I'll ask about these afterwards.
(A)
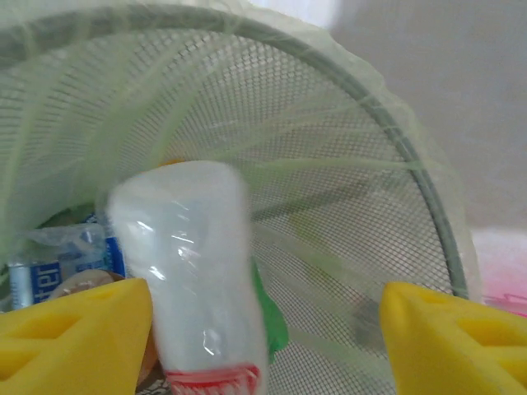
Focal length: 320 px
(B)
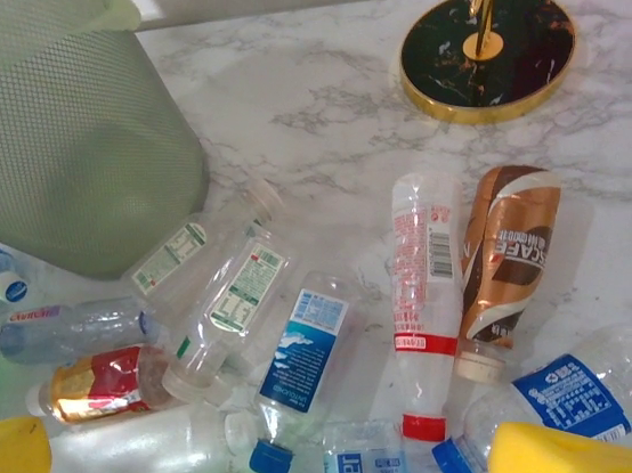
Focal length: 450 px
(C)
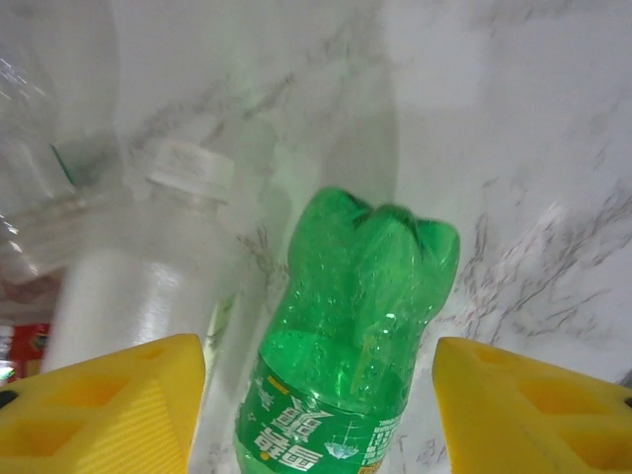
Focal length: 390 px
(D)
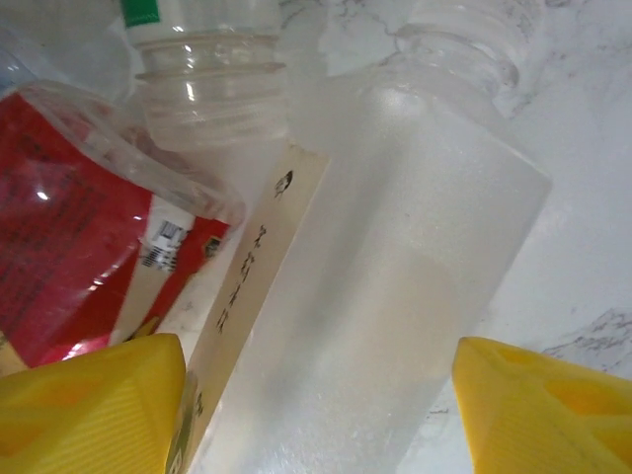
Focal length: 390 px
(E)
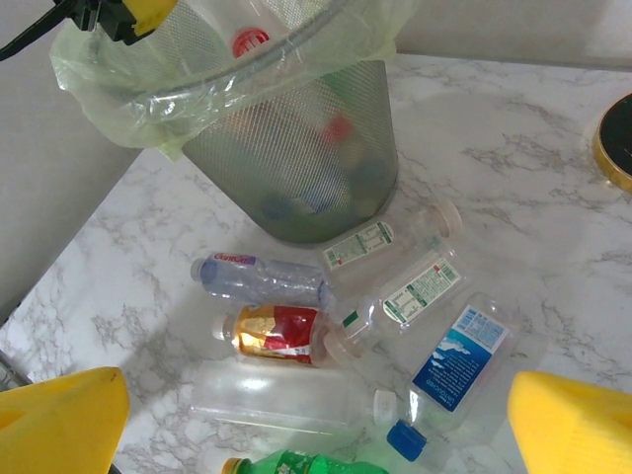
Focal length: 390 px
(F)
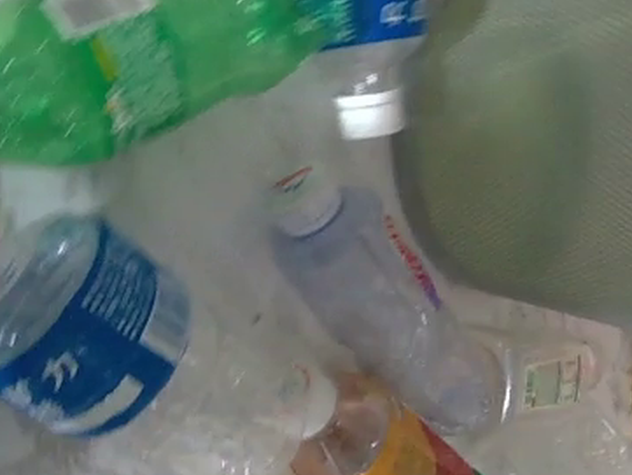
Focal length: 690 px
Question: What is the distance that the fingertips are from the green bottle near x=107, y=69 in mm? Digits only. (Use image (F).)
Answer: 144

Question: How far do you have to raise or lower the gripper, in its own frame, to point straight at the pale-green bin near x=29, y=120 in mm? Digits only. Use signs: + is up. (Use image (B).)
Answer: 41

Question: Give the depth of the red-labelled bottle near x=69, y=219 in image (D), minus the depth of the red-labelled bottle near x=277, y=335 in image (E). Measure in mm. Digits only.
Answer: -321

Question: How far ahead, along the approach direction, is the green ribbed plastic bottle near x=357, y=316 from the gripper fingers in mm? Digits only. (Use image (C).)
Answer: 30

